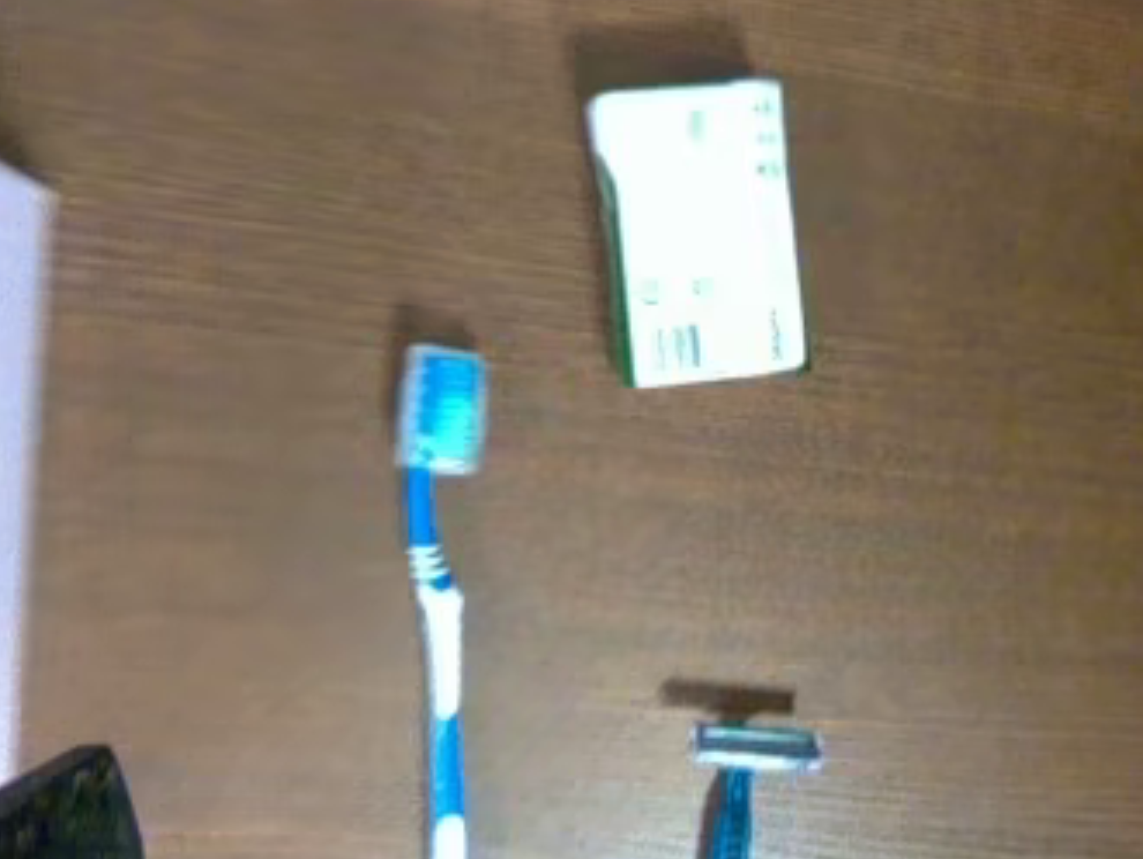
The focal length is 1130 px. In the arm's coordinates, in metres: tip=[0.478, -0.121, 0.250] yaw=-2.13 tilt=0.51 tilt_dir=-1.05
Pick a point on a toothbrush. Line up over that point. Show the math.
Toothbrush: at (445, 372)
Where the gripper would land: (462, 521)
Offset right in the image ≈ -0.006 m
Offset up in the image ≈ 0.045 m
Image right, in the arm's axes = (cos(yaw), sin(yaw)) = (cos(-2.13), sin(-2.13)) = (-0.531, -0.848)
Image up, in the arm's axes = (-sin(yaw), cos(yaw)) = (0.848, -0.531)
Move = offset right × image right + offset up × image up = -0.006 × (-0.531, -0.848) + 0.045 × (0.848, -0.531) = (0.041, -0.019) m
Target = tip + move = (0.478, -0.121) + (0.041, -0.019) = (0.519, -0.140) m
Distance to move = √(0.041² + (-0.019)²) = 0.045 m
Lined up to begin with (within 0.02 m)? 0.045 ≥ 0.02, so no
